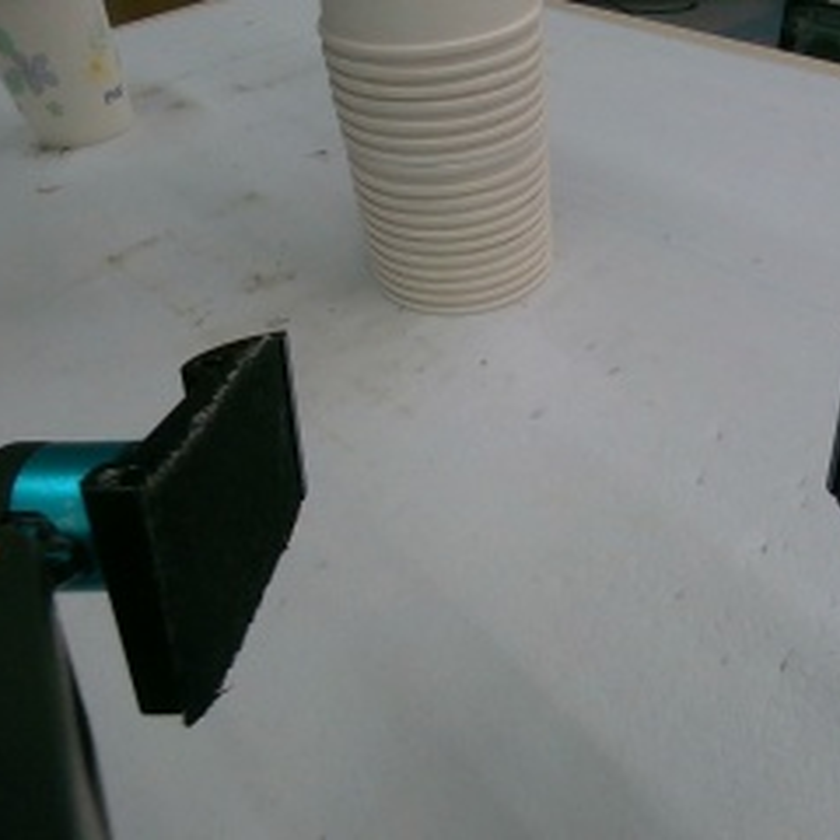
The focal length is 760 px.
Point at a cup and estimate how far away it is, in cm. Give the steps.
Location: (47, 43)
Endpoints: (2, 78), (113, 46)
Span in pixels = √((113 - 2)² + (78 - 46)²) = 116 px
Real span ≈ 5.8 cm
Depth = focal length · real span / span in pixels = 760 · 5.8 / 116 = 38.0 cm
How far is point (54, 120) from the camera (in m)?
0.406
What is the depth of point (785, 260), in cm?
29.6
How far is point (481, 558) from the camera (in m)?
0.203
